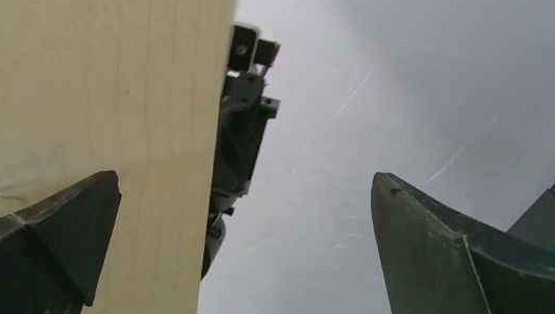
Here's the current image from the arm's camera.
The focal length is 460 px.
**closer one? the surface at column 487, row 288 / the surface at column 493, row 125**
surface at column 487, row 288

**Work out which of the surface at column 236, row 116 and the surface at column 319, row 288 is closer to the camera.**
surface at column 236, row 116

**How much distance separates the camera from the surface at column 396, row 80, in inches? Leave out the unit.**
28.8

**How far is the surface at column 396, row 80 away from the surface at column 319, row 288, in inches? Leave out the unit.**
14.9

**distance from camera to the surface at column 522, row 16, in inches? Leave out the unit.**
27.4

